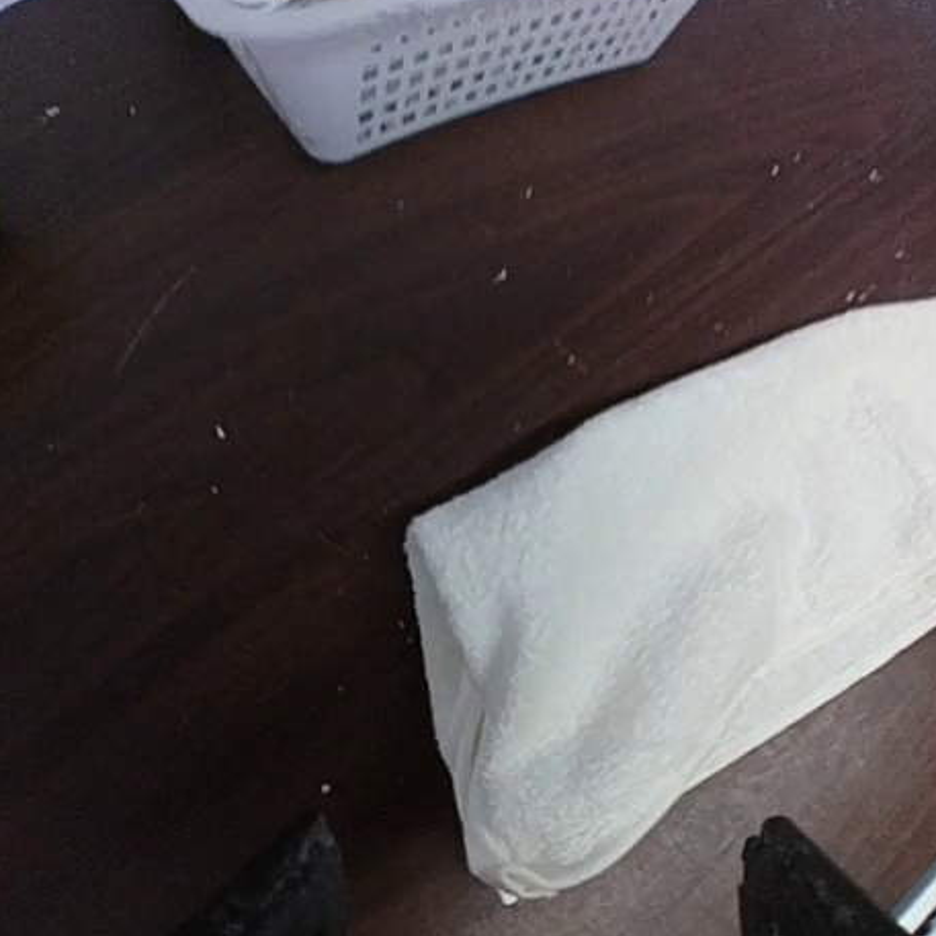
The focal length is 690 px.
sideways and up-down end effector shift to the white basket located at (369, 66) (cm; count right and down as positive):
-6, -14
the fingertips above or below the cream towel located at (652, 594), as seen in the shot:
below
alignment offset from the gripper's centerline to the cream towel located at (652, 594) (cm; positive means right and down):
3, 2
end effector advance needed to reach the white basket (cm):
19
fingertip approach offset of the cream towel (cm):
11
